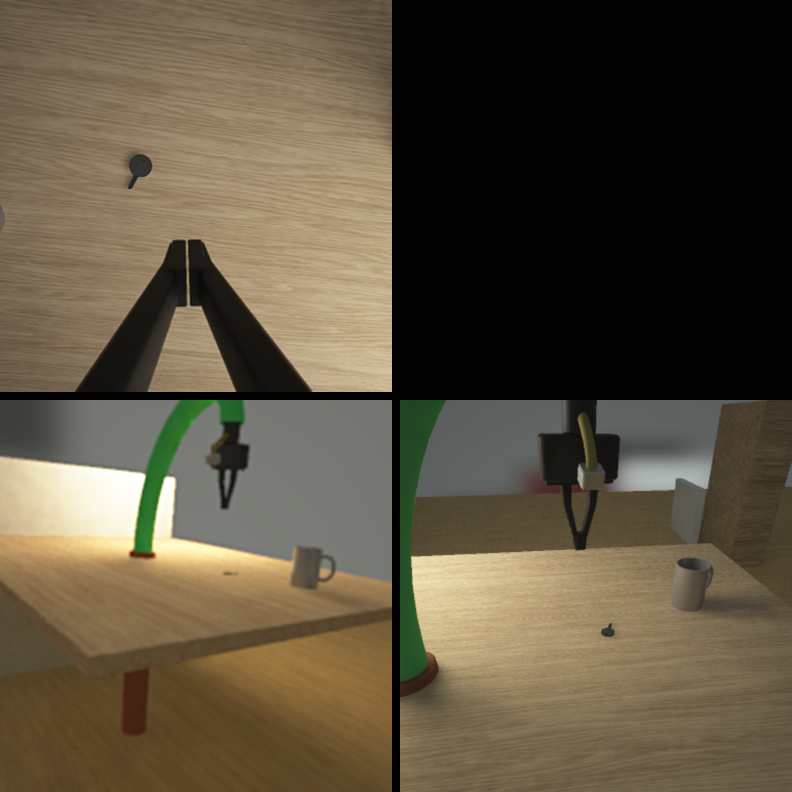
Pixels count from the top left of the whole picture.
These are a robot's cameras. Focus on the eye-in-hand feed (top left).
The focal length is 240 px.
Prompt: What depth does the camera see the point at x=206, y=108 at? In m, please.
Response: 0.274 meters

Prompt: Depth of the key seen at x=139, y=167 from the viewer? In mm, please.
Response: 284 millimeters

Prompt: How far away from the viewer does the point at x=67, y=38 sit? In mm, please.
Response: 244 millimeters

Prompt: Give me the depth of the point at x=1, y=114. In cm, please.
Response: 25.9 centimeters

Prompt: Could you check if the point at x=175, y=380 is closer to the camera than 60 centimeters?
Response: Yep

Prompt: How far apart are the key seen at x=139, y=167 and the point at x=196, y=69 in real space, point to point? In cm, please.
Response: 12.4 centimeters

